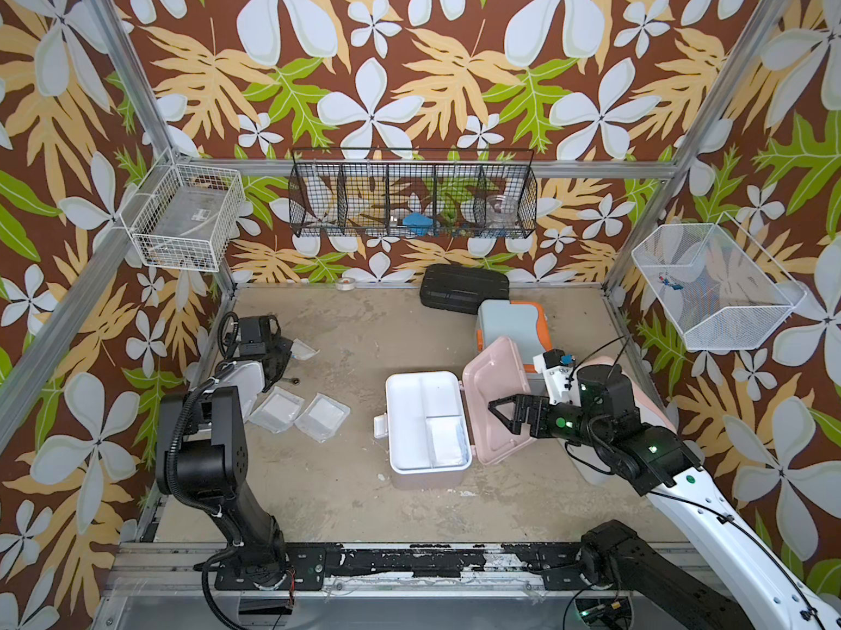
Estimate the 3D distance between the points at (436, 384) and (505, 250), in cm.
51.2
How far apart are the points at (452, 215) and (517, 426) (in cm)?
57.9
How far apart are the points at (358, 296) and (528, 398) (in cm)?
68.4
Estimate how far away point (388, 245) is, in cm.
116.2
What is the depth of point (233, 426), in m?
0.504
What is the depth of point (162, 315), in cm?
93.4
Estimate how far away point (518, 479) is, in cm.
86.7
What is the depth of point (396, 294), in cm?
121.9
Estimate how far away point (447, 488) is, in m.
0.856
